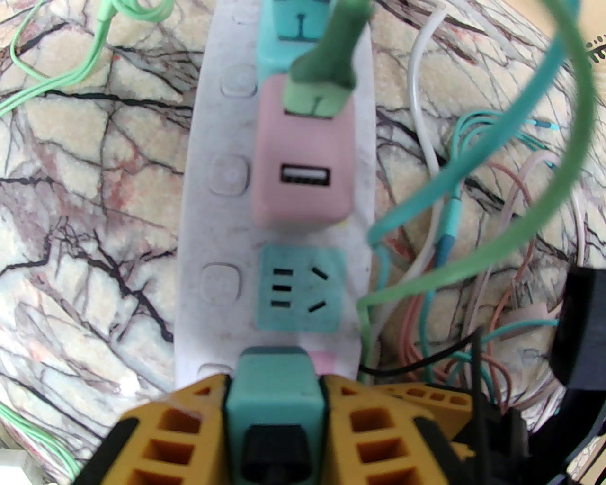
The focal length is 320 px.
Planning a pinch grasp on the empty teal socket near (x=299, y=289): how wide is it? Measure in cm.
3.4 centimetres
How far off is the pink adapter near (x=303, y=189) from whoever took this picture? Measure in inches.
2.9 inches
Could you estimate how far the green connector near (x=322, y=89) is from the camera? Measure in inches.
2.4 inches
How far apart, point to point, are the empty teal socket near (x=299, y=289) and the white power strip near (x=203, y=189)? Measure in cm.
5.3 centimetres
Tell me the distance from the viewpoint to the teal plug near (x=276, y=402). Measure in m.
0.068 metres
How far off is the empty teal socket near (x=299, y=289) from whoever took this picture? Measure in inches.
4.7 inches
